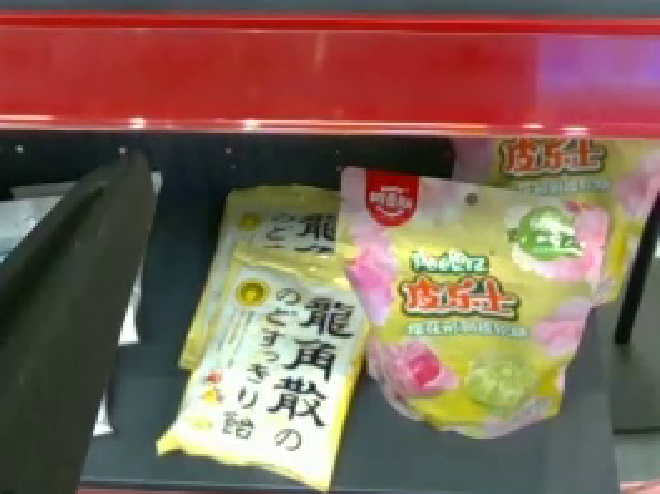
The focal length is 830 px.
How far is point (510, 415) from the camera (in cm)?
60.1
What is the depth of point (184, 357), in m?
0.66
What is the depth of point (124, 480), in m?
0.60
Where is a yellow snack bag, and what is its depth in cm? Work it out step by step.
Pixel: (279, 362)
Edges: (243, 464), (299, 250)
Size in pixels = sqrt((299 - 243)**2 + (464 - 250)**2) = 221 px
Physical size ~ 18.2 cm
Depth = focal length * physical size / size in pixels = 830 * 18.2 / 221 = 68.4 cm
